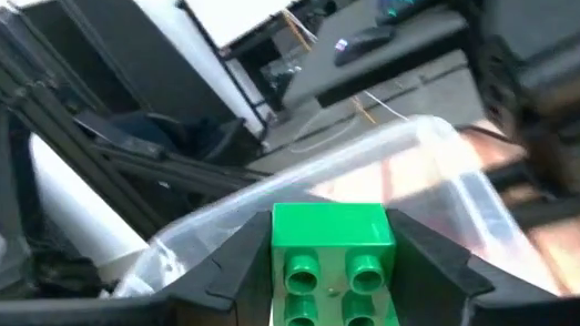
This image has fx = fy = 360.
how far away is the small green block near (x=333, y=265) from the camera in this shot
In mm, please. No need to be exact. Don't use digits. Ninety-two millimetres
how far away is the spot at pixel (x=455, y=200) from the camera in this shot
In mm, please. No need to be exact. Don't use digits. One hundred seventy-seven millimetres
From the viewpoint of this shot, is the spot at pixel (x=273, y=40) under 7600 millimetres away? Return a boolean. True
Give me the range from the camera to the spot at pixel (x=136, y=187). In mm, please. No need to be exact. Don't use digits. Three hundred thirty-seven millimetres
